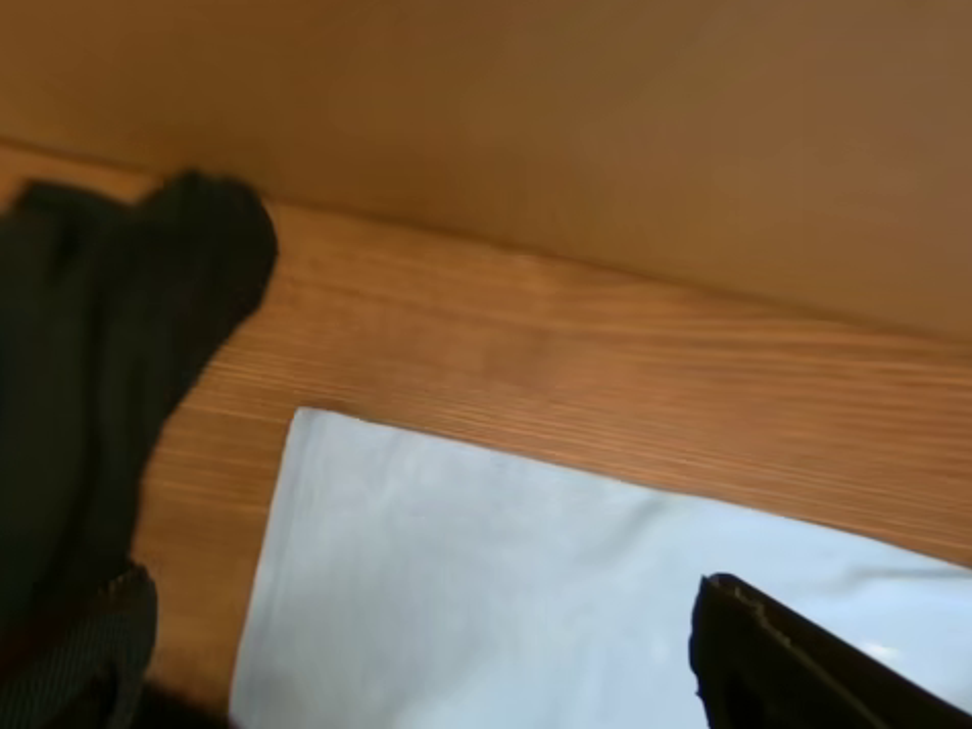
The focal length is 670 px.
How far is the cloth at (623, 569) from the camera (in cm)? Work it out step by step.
Real span ≈ 35.4 cm
Opposite edges: (258, 569), (970, 569)
Span in pixels = 970 − 258 = 712 px
Distance from the camera = focal length × real span / span in pixels = 670 × 35.4 / 712 = 33.3 cm
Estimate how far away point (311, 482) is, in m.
0.328
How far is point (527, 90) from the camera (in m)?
0.259
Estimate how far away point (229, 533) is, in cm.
31.8
